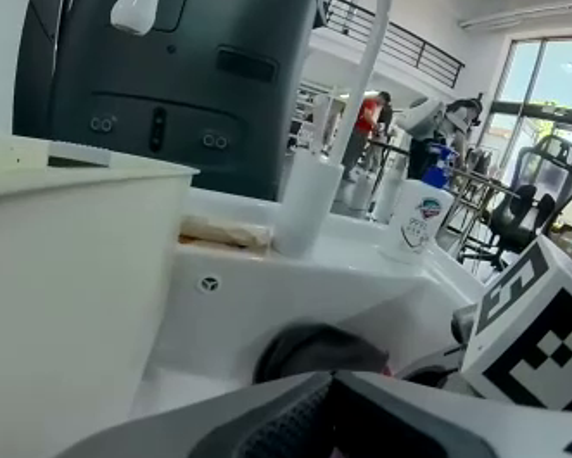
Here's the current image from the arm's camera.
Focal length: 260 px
Depth estimate for the surface at column 218, row 45, please. (in mm) Just the number.

444

Not the pixel distance, the real one: how far is the surface at column 382, row 339 from the surface at column 344, row 116? (in mm) Just the number.

289

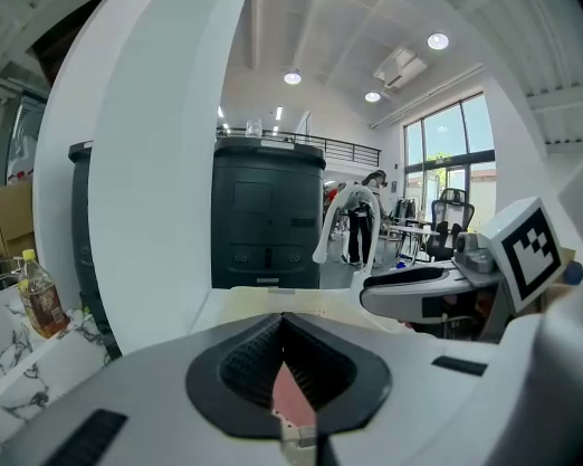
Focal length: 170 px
Depth estimate for the surface at column 411, row 190, please. (in mm) Just the number.

4931

Not the pixel distance, the real one: how far is the surface at column 410, row 286 from the surface at column 346, row 283? (in mm) Just the number.

1903

